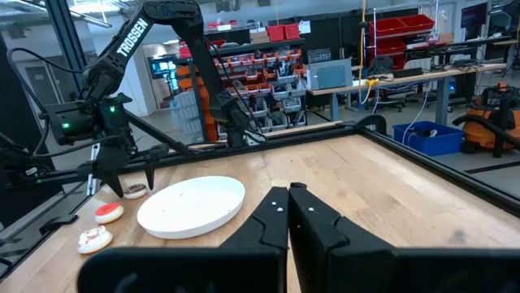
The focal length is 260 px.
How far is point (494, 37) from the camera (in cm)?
315.3
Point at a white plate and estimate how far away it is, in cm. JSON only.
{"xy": [197, 203], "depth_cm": 49.7}
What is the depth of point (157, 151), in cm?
55.6
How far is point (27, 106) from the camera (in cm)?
224.6
